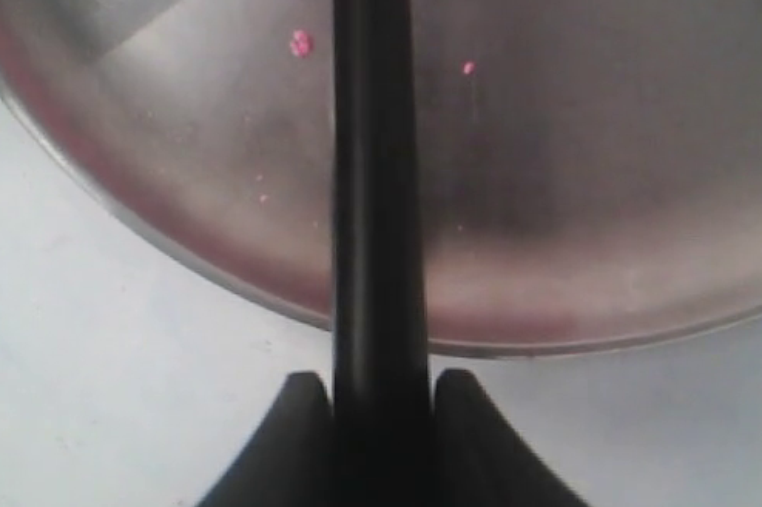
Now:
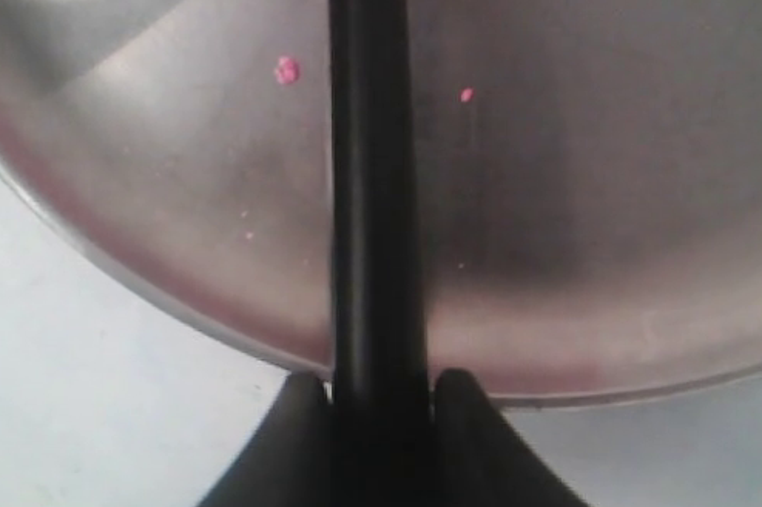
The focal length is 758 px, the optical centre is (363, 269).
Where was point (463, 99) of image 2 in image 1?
[465, 72]
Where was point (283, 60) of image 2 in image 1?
[297, 34]
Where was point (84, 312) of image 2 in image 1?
[105, 270]
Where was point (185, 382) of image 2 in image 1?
[201, 338]
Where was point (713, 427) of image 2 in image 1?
[695, 381]
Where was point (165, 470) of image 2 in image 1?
[180, 422]
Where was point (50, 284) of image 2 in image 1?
[73, 244]
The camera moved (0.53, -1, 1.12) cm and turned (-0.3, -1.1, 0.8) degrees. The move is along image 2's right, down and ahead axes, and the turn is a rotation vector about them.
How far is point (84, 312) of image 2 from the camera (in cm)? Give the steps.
Same point in image 1: (105, 270)
Lens distortion: small
Corrected for the turn = (105, 270) rotated by (0.3, 1.1, -0.8) degrees = (121, 270)
Disparity in y = 270 - 312 = -42 px
Pixels from centre = 270 - 269 = 1 px
Depth = (focal length · move down - pixels from centre · move ahead) / disparity = (758 · (-1) - 1 · 1.12) / (-42) = (-758 - 1.12) / (-42) = -759.12 / (-42) = 18.1 cm
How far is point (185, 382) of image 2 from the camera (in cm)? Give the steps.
Same point in image 1: (201, 338)
Lens distortion: small
Corrected for the turn = (201, 338) rotated by (0.3, 1.1, -0.8) degrees = (217, 336)
Disparity in y = 336 - 382 = -46 px
Pixels from centre = 336 - 269 = 67 px
Depth = (focal length · move down - pixels from centre · move ahead) / disparity = (758 · (-1) - 67 · 1.12) / (-46) = (-758 - 75.04) / (-46) = -833.04 / (-46) = 18.1 cm
